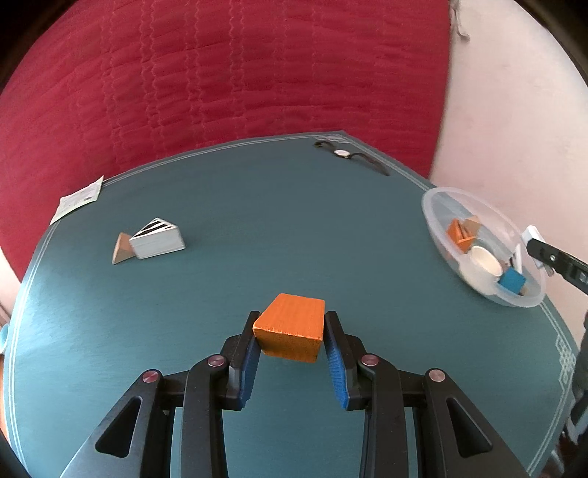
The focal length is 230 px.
The striped white wedge at (158, 241) is at a depth of twenty centimetres.
Of the red quilted cover at (221, 74) and the orange wooden block at (290, 333), the one with the larger depth is the red quilted cover.
Along the viewing axis, the wristwatch at (344, 153) lies beyond the teal table at (257, 206) by thirteen centimetres.
The distance between the camera and the spot at pixel (464, 372) comes out to thirteen centimetres.
